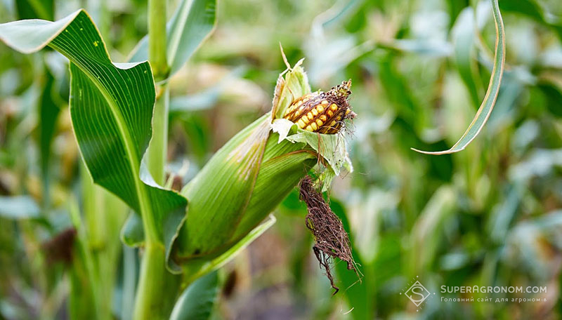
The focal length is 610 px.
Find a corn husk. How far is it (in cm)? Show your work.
Position in the image: (252, 176)
Opposite edges: (172, 267), (309, 85)
Apparent span = √((309 − 172)² + (267 − 85)²) = 228 px
Actual span ≈ 18.5 cm
Distance = focal length × actual span / apparent span = 610 × 18.5 / 228 = 49.5 cm
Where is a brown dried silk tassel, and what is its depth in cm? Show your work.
Position in the image: (325, 231)
Opposite edges: (305, 177), (338, 290)
Apparent span = √((338 − 305)² + (290 − 177)²) = 118 px
Actual span ≈ 9.3 cm
Distance = focal length × actual span / apparent span = 610 × 9.3 / 118 = 48.1 cm
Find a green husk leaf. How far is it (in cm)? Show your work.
Position in the image: (226, 256)
Opposite edges: (185, 279), (276, 220)
Apparent span = √((276 − 185)² + (279 − 220)²) = 108 px
Actual span ≈ 10.0 cm
Distance = focal length × actual span / apparent span = 610 × 10.0 / 108 = 56.5 cm
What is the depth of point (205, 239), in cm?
52.0
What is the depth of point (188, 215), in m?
0.52
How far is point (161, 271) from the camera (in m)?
0.55
